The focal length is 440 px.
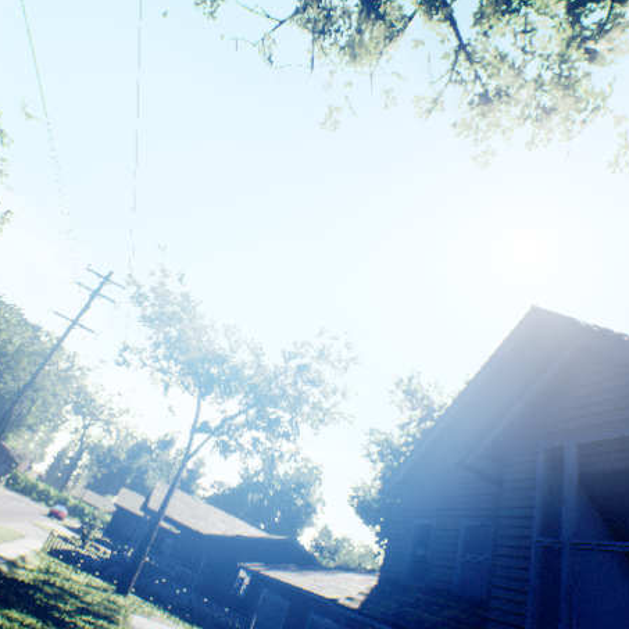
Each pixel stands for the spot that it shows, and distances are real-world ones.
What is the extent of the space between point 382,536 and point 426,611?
3259 cm

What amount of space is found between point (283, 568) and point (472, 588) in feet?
28.7

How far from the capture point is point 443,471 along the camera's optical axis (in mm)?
12811

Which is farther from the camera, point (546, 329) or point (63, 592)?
point (63, 592)

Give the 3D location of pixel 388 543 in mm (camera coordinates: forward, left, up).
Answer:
(13252, -2026, -6623)

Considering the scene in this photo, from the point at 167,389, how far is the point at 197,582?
14.2 meters

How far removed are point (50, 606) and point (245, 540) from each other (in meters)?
19.7

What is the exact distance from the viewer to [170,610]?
24800 millimetres

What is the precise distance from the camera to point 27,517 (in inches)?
1522

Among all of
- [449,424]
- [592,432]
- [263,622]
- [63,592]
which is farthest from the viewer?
[263,622]

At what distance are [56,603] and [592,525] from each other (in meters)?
18.4

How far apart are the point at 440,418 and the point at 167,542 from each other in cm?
6291

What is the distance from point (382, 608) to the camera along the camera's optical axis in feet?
34.5

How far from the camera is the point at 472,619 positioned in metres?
8.81

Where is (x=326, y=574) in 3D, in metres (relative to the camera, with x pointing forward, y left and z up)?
(18.39, -0.38, -10.56)

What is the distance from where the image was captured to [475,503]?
439 inches

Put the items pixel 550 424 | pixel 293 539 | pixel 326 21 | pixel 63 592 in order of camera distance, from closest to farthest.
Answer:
pixel 550 424 → pixel 326 21 → pixel 63 592 → pixel 293 539

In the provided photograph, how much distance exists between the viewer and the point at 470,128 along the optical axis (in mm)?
12842

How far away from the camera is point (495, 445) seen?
9394 millimetres

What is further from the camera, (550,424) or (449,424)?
(449,424)

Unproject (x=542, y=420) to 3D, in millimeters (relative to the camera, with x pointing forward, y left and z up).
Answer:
(8997, -4251, -2005)

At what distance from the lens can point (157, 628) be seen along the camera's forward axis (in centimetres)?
1853

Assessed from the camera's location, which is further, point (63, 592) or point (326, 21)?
point (63, 592)
